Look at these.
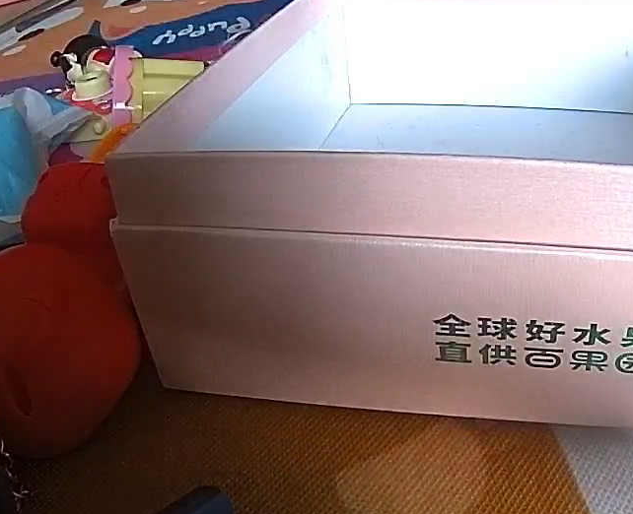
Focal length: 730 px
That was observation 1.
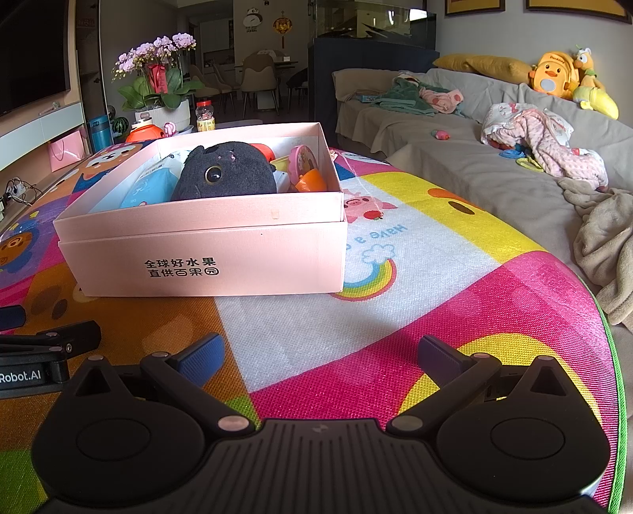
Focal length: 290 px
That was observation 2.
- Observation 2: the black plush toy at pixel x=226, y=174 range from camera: 14.9 cm
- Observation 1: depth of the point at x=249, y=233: 15.9 cm
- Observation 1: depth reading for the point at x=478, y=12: 30.4 cm
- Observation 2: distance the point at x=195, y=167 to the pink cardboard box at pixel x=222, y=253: 5.2 cm
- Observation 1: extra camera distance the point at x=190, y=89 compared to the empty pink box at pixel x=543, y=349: 3.1 cm
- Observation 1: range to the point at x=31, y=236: 19.3 cm
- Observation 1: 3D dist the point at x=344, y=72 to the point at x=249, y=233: 18.4 cm
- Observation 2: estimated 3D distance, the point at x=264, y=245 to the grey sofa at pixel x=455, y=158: 75.8 cm
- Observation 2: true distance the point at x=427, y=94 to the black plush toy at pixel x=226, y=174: 155.4 cm
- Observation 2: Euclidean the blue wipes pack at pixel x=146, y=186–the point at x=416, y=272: 22.5 cm
